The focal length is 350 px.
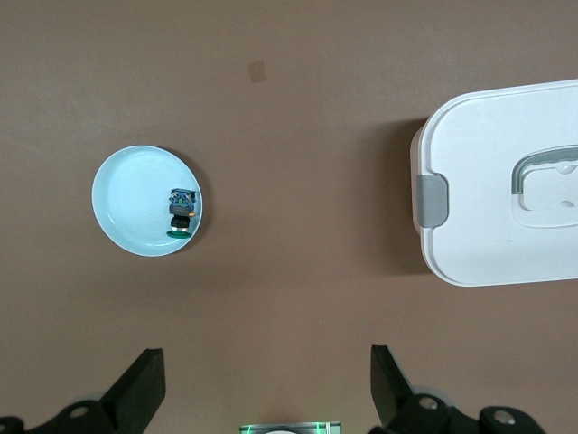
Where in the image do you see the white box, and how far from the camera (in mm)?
(506, 181), 409 mm

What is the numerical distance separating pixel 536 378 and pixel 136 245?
75.6cm

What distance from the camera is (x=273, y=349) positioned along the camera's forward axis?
64.4 centimetres

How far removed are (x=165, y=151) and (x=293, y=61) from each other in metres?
0.243

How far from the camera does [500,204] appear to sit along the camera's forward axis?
1.364ft

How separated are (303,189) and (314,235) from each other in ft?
0.263

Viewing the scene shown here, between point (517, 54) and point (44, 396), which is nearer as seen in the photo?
point (517, 54)

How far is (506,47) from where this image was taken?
0.516m

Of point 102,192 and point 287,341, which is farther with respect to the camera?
point 287,341

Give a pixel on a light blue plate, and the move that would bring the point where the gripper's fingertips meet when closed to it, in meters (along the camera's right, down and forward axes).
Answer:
(126, 203), offset (-0.270, -0.091, 0.429)

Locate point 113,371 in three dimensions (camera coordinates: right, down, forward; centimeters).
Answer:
(-34.5, 29.0, 67.0)

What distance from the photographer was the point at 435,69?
52.7 centimetres

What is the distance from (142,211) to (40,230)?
193 mm

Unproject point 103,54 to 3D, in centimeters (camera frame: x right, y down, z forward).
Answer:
(-29.5, -26.0, 54.3)

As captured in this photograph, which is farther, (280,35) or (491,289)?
(491,289)

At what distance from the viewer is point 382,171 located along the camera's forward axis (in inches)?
22.21

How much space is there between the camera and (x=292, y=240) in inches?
23.49

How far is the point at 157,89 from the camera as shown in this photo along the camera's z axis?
0.551 meters

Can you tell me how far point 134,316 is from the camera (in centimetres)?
64.2
